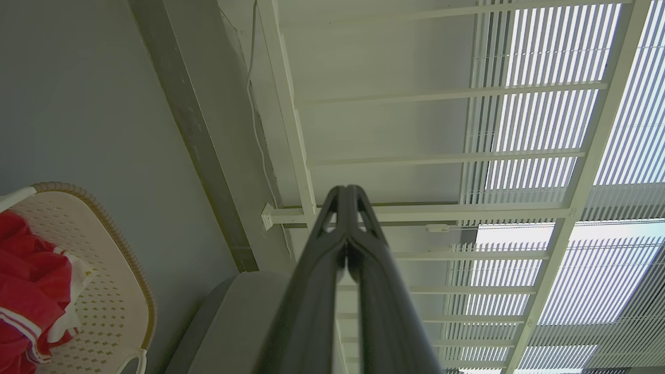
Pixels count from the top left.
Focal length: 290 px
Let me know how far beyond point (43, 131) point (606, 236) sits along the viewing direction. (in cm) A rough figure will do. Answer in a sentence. The range offset of point (606, 236) beyond point (43, 131) is 70cm.
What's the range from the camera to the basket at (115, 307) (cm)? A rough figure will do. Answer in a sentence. The basket at (115, 307) is at a depth of 43cm.
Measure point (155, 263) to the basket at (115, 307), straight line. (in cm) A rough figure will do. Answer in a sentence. Going straight from point (155, 263) to the basket at (115, 307) covers 18cm.
